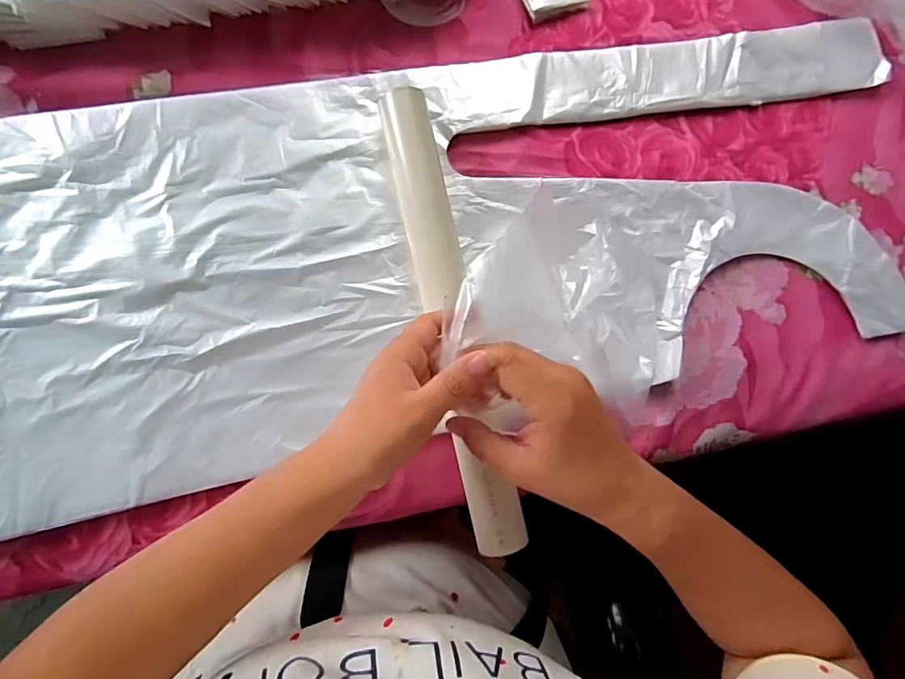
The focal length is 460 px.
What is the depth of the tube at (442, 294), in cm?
35.5
